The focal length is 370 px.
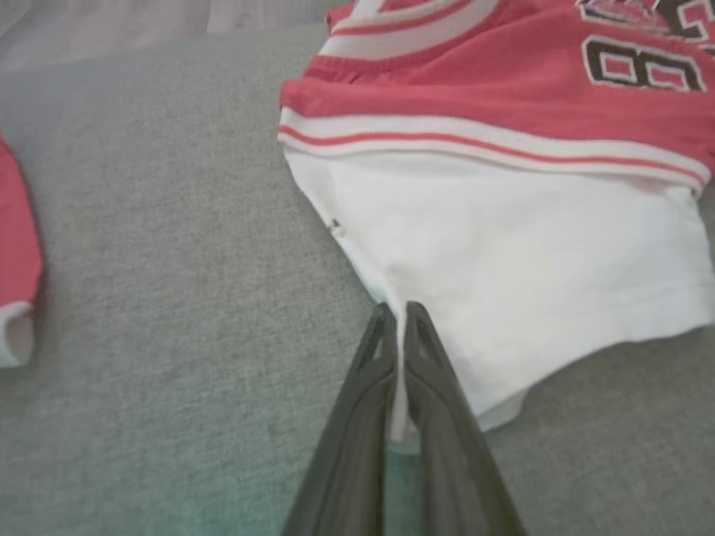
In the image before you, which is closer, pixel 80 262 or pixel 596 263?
pixel 596 263

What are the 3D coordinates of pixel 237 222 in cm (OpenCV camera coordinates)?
(-4.1, -1.6, 13.3)

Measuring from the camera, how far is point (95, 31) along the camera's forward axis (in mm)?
1267

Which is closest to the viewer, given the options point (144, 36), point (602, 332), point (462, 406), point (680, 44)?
point (462, 406)

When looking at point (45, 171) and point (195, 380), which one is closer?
point (195, 380)

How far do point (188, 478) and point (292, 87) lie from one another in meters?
0.139

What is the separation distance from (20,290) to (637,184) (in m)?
0.202

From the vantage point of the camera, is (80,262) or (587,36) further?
(587,36)

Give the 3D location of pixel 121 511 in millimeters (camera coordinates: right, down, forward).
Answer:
(-54, 56, 85)

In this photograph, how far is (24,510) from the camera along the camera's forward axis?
87 mm

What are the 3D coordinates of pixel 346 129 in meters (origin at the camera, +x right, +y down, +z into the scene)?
(-0.004, -0.055, 0.148)

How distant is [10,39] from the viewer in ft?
4.219

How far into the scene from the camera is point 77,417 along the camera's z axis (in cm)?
9.8

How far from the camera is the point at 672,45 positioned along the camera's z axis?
0.161 metres

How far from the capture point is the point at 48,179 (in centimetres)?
16.1

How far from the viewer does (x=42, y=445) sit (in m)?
0.095

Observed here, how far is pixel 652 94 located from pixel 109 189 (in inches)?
9.08

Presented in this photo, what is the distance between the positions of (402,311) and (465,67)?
129 mm

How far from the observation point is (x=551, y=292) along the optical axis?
102 millimetres

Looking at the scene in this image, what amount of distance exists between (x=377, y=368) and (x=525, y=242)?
0.221 feet

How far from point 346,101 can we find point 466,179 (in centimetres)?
5.9

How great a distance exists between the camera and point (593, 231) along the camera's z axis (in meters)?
0.110

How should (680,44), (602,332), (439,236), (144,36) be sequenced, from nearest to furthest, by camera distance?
(602,332)
(439,236)
(680,44)
(144,36)
